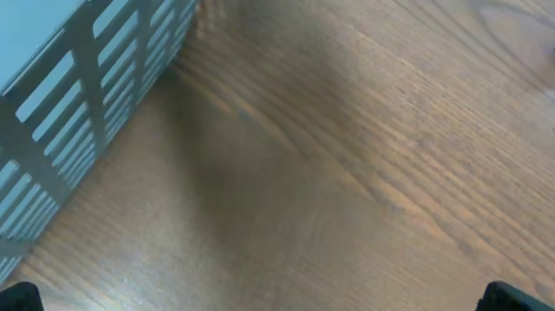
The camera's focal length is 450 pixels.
* **pixel <155, 276> depth estimate (cm):** 33.2
* **lens-to-pixel <107, 39> distance (cm):** 16.6
* **depth of pixel <409, 139> (cm):** 41.8
* **pixel <540, 74> or pixel <340, 142> farther away:** pixel <540, 74>
